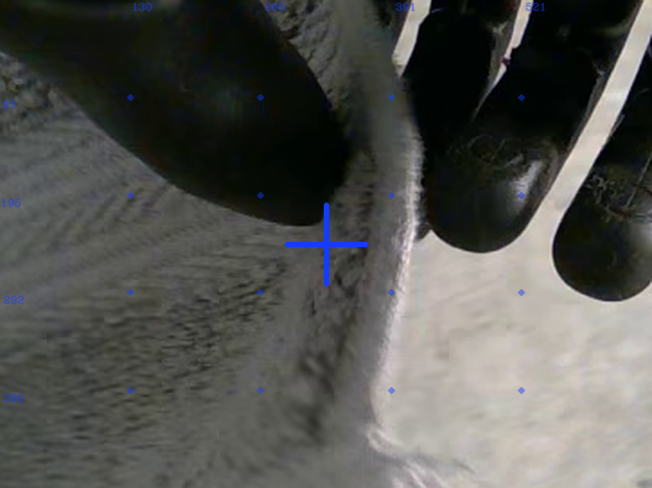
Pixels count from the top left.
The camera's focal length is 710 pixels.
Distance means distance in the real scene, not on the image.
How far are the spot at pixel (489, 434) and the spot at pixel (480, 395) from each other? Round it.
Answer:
~0.03 m
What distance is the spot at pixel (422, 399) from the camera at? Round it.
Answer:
~0.56 m
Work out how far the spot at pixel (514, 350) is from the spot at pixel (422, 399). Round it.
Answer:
~0.09 m
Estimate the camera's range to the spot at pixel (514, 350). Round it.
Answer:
~0.59 m
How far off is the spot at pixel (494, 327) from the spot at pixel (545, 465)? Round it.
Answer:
~0.12 m
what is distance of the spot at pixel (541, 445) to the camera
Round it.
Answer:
~0.56 m
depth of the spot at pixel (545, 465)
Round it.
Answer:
~0.56 m
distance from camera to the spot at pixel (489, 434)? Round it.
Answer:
~0.56 m
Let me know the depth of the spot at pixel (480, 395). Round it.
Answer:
~0.57 m
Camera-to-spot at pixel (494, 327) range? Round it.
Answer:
~0.59 m
